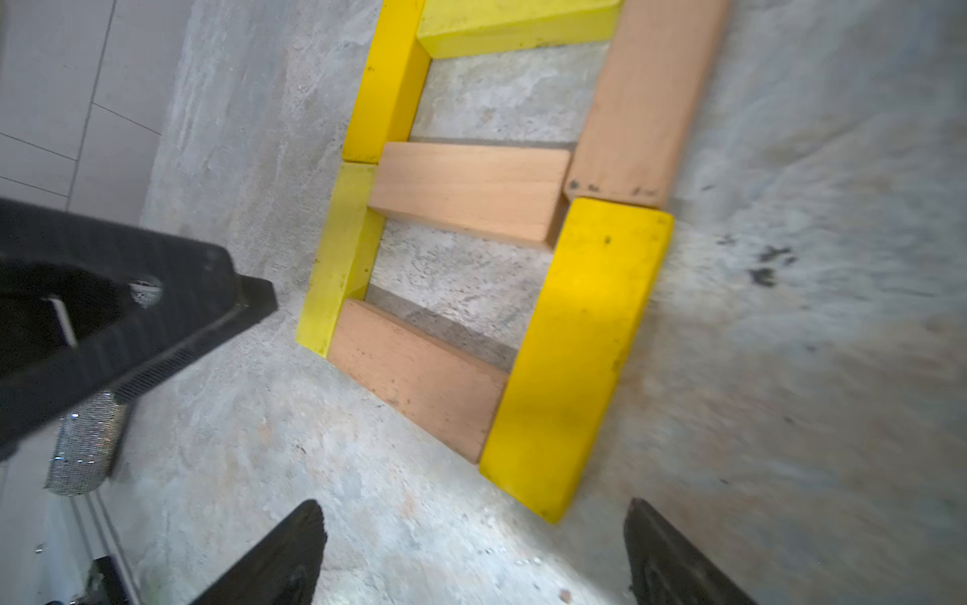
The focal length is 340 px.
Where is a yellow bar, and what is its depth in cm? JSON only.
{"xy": [398, 61], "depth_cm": 15.9}
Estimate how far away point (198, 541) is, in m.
0.236
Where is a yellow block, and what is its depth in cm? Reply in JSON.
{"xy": [612, 242], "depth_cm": 10.2}
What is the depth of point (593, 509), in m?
0.110
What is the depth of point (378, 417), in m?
0.164
